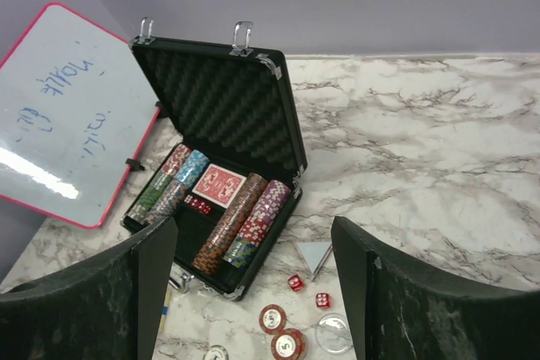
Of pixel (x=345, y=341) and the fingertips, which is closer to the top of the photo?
The fingertips are closer to the top edge than pixel (x=345, y=341).
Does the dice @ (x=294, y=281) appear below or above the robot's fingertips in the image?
The dice @ (x=294, y=281) appears below the robot's fingertips in the image.
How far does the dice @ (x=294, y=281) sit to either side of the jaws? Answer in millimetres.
About 45 mm right, I think.
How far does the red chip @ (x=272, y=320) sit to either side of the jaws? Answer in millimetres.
About 14 mm right, I think.
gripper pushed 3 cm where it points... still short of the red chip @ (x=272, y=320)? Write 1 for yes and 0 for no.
1
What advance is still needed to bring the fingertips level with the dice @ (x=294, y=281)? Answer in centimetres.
That'd be 10.7 cm.
